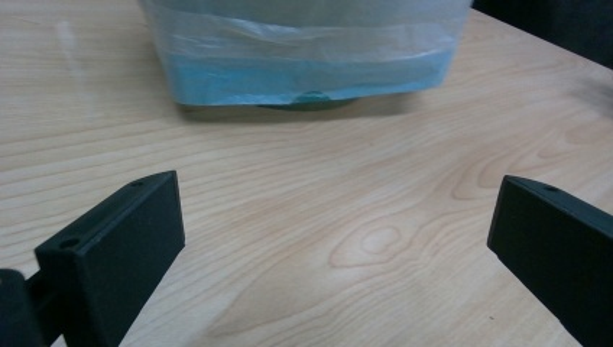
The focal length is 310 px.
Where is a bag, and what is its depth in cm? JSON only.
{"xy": [260, 52], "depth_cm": 17.2}
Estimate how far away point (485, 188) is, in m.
0.203
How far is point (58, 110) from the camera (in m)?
0.183
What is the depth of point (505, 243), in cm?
8.5
